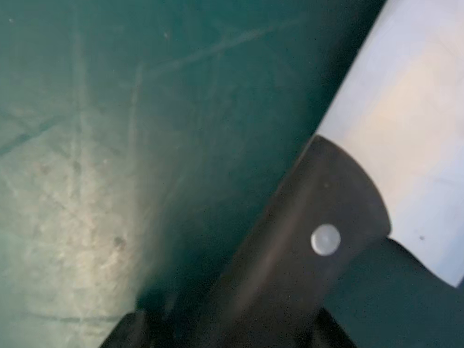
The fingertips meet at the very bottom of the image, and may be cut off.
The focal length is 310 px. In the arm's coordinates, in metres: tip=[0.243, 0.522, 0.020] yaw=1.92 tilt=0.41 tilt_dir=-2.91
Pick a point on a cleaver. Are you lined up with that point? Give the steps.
Cleaver: pixel (410, 168)
Where the gripper would land: (230, 346)
Error right in the picture ≈ 0.048 m
Error up in the picture ≈ 0.052 m
Picture right, in the arm's axes = (cos(yaw), sin(yaw)) = (cos(1.92), sin(1.92)) = (-0.342, 0.940)
Picture up, in the arm's axes = (-sin(yaw), cos(yaw)) = (-0.940, -0.342)
Move = error right · picture right + error up · picture up = 0.048 · (-0.342, 0.940) + 0.052 · (-0.940, -0.342) = (-0.065, 0.027) m
Goal = tip + move = (0.243, 0.522) + (-0.065, 0.027) = (0.178, 0.549) m
Length of the move = √((-0.065)² + 0.027²) = 0.070 m
Lined up (within 0.02 m)? 0.070 ≥ 0.02, so no
